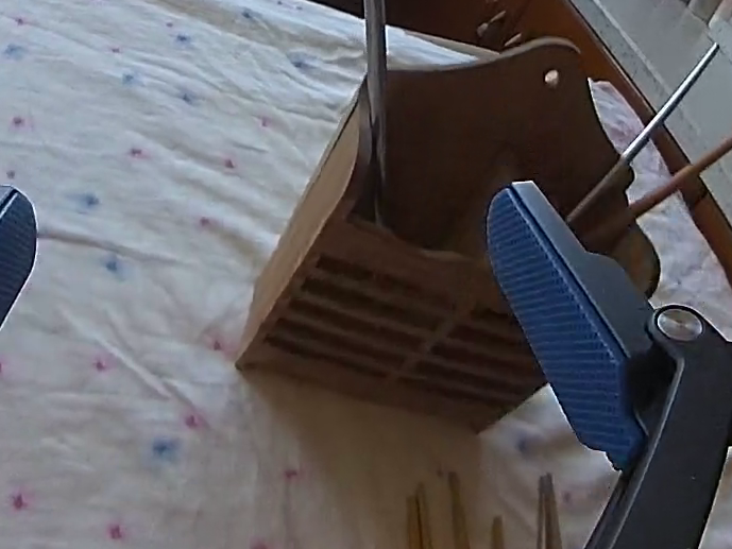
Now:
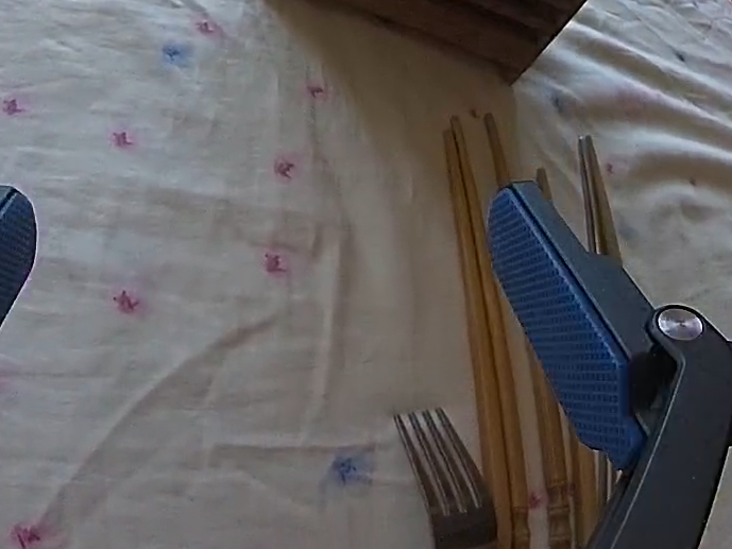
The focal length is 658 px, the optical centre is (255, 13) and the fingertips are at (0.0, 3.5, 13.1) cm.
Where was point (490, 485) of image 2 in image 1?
out of view
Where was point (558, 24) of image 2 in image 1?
[525, 395]
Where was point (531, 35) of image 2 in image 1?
[499, 404]
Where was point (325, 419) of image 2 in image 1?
out of view
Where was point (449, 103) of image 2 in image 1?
[417, 468]
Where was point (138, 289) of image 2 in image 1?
out of view
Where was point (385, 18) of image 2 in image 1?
[361, 395]
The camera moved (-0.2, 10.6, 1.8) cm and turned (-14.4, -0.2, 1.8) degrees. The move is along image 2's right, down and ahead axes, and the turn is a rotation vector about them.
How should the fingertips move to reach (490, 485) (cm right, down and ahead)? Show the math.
Same point in image 1: out of view, so can't triangulate
Depth by eye ~ 16.3 cm
Right of the camera ~ 7.7 cm
Down from the camera ~ 15.4 cm
From the fingertips = (right, down, depth) - fingertips = (7.7, 15.4, 16.3) - (0.0, 3.5, 13.1) = (7.7, 11.9, 3.2) cm
Would the fingertips close on that exact spot? no
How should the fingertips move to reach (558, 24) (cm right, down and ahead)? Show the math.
Same point in image 1: (525, 395)
Lens distortion: too large to triangulate
Depth by eye ~ 28.0 cm
Right of the camera ~ 14.0 cm
Down from the camera ~ 0.5 cm
From the fingertips = (right, down, depth) - fingertips = (14.0, 0.5, 28.0) - (0.0, 3.5, 13.1) = (14.0, -3.0, 14.9) cm
Would the fingertips close on that exact spot? no
